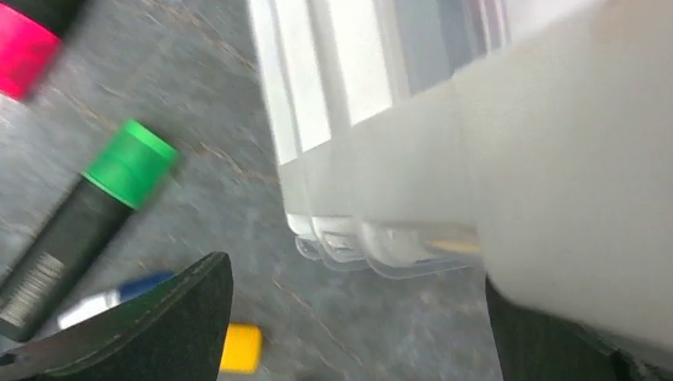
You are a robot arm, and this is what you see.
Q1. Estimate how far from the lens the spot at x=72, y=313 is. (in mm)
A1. ~235 millimetres.

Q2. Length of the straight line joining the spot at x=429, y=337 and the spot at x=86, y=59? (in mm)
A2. ~218 millimetres.

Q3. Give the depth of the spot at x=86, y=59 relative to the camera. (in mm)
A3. ~248 millimetres.

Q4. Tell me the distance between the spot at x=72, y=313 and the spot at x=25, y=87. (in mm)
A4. ~100 millimetres.

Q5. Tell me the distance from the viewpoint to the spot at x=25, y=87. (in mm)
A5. ~234 millimetres.

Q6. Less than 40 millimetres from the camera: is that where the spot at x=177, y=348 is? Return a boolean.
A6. False

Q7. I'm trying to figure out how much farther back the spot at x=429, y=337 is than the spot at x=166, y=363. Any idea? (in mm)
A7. ~180 millimetres.

